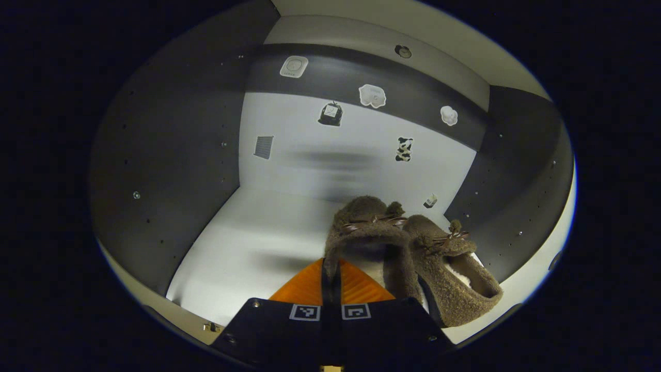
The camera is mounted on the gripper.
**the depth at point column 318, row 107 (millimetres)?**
225mm.

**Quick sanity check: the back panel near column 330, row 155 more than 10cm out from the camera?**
Yes.

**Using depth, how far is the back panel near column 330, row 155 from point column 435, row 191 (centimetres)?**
24.6cm.

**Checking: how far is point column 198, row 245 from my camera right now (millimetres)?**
149mm.

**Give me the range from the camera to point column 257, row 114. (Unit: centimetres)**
22.4cm.

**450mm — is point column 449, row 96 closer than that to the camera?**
Yes.

